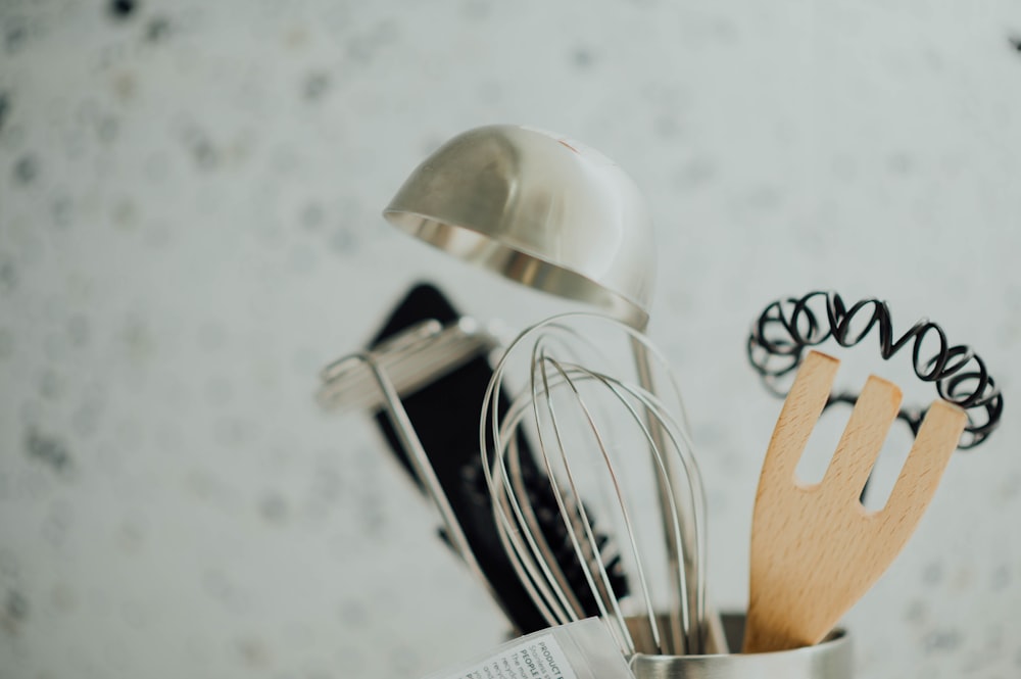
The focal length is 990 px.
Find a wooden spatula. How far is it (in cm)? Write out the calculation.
Position in the image: (830, 511)
Edges: (767, 649), (891, 384)
Size in pixels = √((891 - 767)² + (649 - 384)²) = 293 px
Actual size ≈ 8.7 cm
Depth = focal length × actual size / size in pixels = 990 × 8.7 / 293 = 29.4 cm
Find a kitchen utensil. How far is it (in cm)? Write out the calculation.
Position in the image: (540, 223)
Edges: (436, 152), (650, 299)
Size in pixels = √((650 - 436)² + (299 - 152)²) = 260 px
Actual size ≈ 7.5 cm
Depth = focal length × actual size / size in pixels = 990 × 7.5 / 260 = 28.6 cm
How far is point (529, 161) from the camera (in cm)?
28.6
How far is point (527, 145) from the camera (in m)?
0.29
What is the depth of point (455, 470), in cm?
41.0
